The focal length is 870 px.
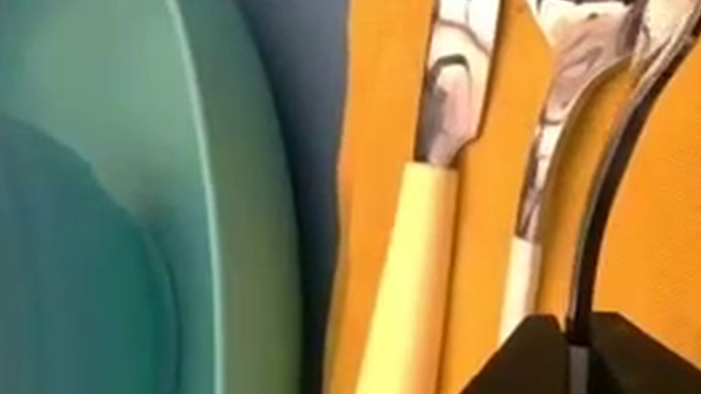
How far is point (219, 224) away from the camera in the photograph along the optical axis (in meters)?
0.192

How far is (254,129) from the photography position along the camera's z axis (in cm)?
20.8

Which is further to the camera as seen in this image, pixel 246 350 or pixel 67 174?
pixel 67 174

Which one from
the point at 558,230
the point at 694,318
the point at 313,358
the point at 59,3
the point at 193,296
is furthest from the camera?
the point at 59,3

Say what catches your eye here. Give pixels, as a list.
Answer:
- fork (593, 222)

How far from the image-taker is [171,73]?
0.889 feet

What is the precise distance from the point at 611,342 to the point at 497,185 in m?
0.068

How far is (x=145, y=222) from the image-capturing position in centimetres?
28.7

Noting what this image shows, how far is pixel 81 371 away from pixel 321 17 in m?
0.109

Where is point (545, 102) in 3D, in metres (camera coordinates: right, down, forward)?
(0.033, -0.016, 0.142)

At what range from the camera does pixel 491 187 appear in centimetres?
15.9

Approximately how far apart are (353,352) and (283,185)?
0.045 metres

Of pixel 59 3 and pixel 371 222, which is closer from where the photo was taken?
pixel 371 222

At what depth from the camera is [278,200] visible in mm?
207

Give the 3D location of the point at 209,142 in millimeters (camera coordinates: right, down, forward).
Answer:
(-30, -12, 196)

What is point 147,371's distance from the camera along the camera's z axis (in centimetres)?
25.4

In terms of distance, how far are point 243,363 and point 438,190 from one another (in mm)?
60

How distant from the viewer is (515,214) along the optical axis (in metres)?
0.153
